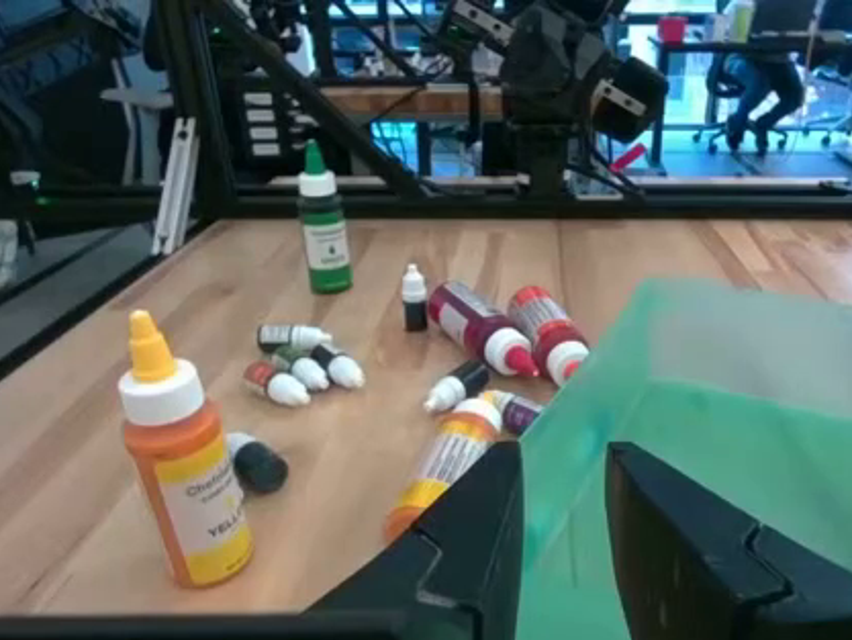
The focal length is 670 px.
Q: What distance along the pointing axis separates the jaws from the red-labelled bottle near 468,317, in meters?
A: Approx. 0.327 meters
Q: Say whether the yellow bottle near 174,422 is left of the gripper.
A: Yes
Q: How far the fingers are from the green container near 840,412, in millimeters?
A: Approx. 327 millimeters
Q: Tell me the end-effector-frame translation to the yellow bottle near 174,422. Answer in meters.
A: 0.135 meters left, 0.049 meters down and 0.123 meters forward
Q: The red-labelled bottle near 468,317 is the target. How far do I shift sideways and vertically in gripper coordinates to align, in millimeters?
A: 41 millimeters left and 69 millimeters down
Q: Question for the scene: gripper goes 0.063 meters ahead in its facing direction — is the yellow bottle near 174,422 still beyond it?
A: Yes
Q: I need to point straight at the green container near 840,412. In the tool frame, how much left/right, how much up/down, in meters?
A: 0.178 meters right and 0.104 meters down
